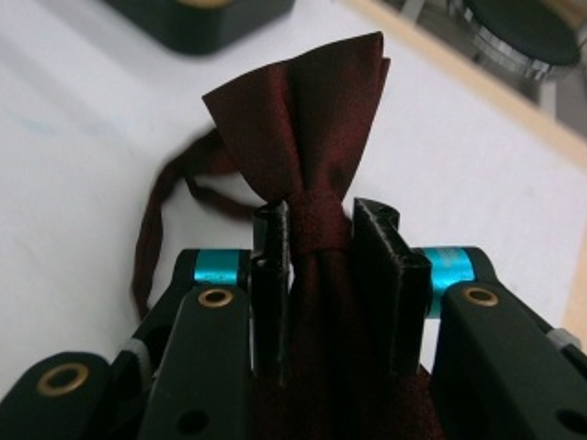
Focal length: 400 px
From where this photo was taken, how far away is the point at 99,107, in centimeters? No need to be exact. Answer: 16 centimeters
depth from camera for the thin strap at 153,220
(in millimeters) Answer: 143 millimeters
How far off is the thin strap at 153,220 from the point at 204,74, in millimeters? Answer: 85 millimeters
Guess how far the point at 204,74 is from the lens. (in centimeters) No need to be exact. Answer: 19 centimeters
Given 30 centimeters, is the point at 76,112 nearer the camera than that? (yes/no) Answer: yes
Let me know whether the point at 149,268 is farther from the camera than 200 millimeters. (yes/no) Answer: no
